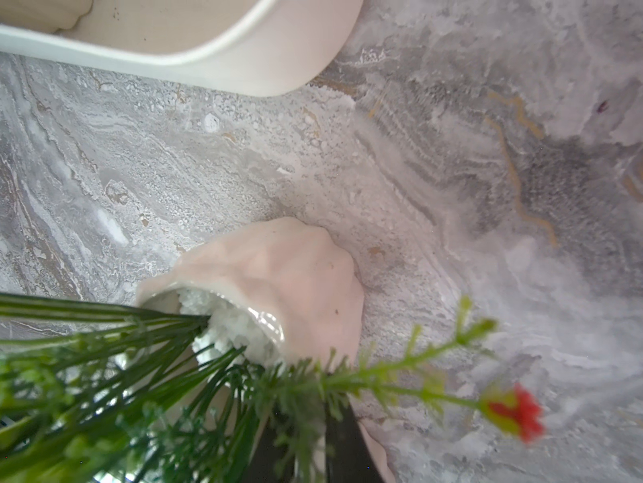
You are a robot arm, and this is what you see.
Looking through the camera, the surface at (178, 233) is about 0.18 metres away.
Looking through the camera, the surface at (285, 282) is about 0.10 metres away.
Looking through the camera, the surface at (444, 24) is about 0.12 metres away.
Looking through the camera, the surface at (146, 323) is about 0.09 metres away.
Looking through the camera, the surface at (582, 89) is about 0.11 metres away.
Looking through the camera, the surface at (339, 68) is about 0.13 metres away.
